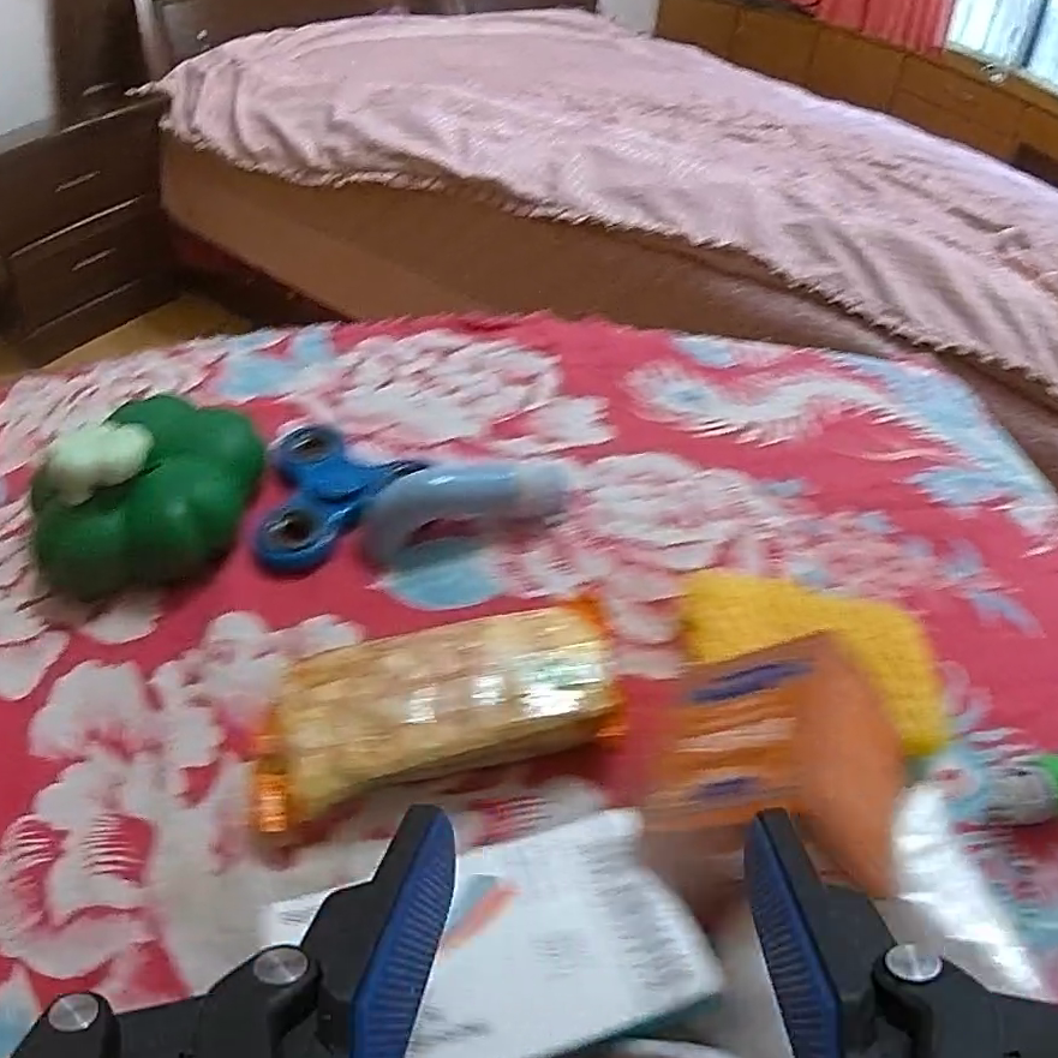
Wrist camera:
### Is it true that the blue spinner @ (324, 514) is anywhere but the left half of the image?
no

### Is the small green bottle @ (1051, 784) farther from the right or left edge of the photo?
left

### In a horizontally flipped copy of this photo, which side of the green toy @ (144, 496) would the small green bottle @ (1051, 784) be on: left or right?
left

### Which direction should the light blue handle @ (462, 496) be nudged, left or right, to bring it sideways toward the green toy @ (144, 496) in the picture?
left

